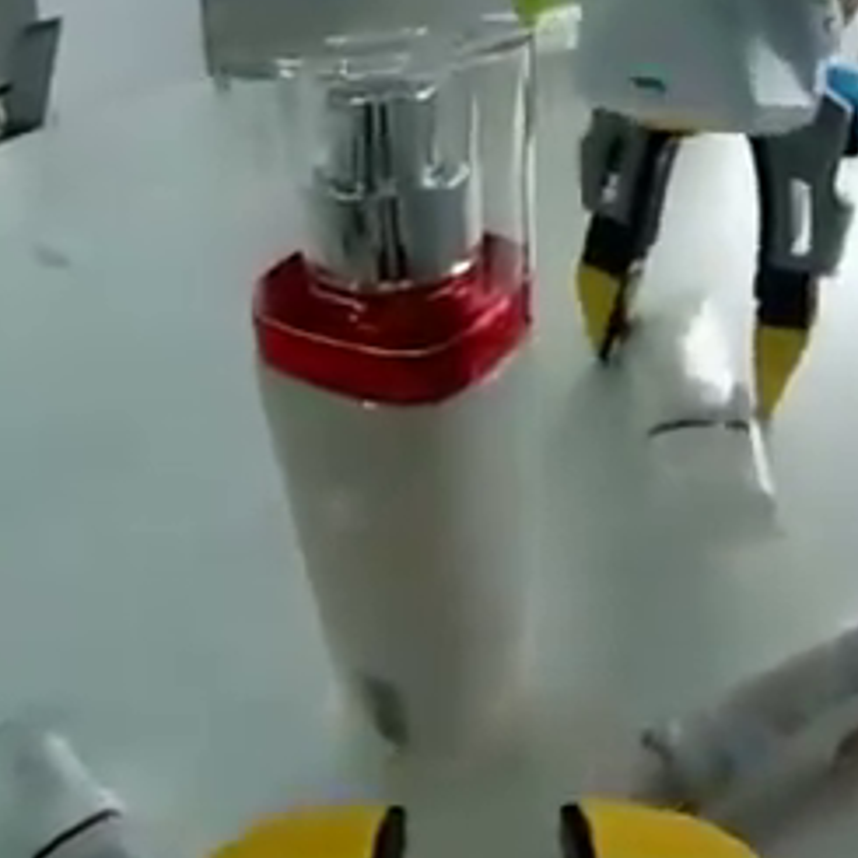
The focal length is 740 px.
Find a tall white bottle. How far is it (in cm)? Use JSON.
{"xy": [393, 320], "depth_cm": 10.4}
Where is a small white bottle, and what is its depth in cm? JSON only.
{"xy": [786, 723], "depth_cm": 15.7}
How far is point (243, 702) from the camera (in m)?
0.194
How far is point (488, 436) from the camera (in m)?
0.120
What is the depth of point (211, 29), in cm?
266.3
